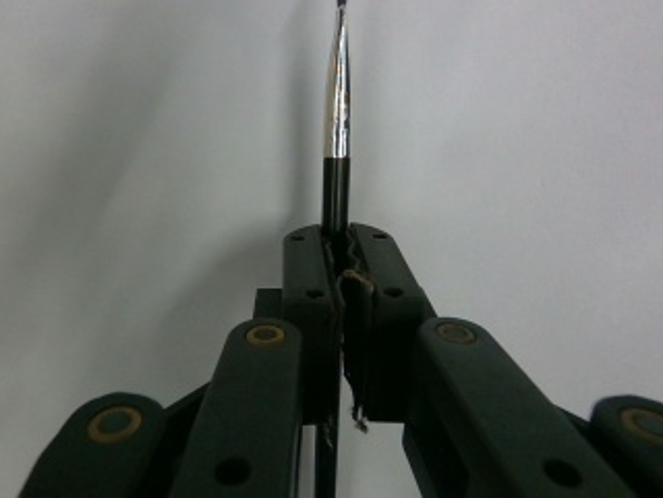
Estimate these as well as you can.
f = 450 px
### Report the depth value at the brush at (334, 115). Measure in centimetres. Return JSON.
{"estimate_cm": 11}

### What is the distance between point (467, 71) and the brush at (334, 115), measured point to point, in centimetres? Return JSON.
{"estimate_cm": 4}

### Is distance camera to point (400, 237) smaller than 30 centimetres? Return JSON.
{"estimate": true}

